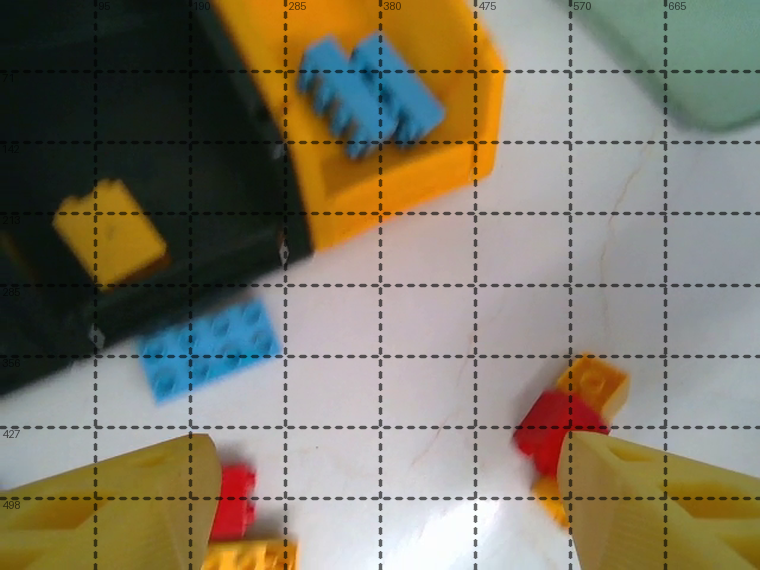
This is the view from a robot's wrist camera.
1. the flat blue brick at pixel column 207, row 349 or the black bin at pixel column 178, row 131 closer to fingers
the flat blue brick
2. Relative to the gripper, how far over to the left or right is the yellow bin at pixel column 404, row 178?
right by 1.0 centimetres
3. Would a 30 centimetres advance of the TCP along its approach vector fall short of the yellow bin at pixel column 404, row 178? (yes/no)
no
